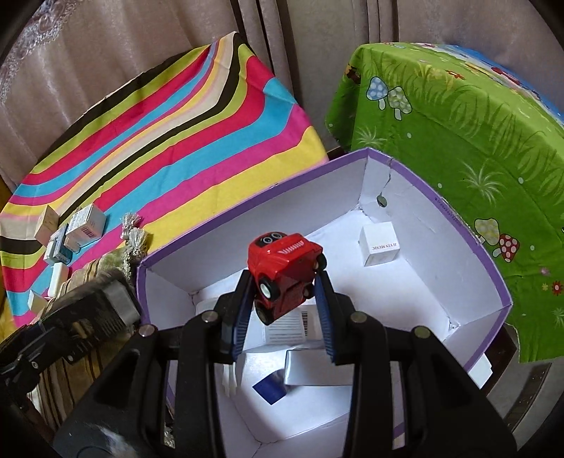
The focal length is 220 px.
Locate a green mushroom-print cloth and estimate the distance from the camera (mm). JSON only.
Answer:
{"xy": [458, 123], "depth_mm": 226}

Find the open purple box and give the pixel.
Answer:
[494, 268]

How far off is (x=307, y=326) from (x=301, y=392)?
0.092 meters

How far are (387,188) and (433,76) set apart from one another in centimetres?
20.4

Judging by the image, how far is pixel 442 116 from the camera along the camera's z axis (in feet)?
0.805

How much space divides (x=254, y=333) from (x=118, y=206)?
280mm

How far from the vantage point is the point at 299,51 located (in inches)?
23.20

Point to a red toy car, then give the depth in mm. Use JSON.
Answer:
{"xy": [286, 271], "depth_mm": 98}

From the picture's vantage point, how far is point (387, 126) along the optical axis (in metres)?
0.367

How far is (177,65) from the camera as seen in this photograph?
47.8 cm

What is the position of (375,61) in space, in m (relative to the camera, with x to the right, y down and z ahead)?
(0.162, -0.282, 0.287)

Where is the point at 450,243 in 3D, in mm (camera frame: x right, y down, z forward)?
(171, 25, 176)

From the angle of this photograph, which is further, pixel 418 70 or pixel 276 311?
pixel 418 70

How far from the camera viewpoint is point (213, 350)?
0.213ft

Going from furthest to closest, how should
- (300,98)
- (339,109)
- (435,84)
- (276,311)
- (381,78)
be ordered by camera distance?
(300,98) > (339,109) > (381,78) > (435,84) > (276,311)

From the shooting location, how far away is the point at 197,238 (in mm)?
209

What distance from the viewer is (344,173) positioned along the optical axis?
0.797 ft

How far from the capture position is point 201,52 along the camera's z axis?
47.8cm

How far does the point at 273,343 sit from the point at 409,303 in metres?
0.175

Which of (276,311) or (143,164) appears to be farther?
(143,164)

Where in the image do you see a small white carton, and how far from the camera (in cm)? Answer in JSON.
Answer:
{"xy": [379, 245], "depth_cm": 23.8}
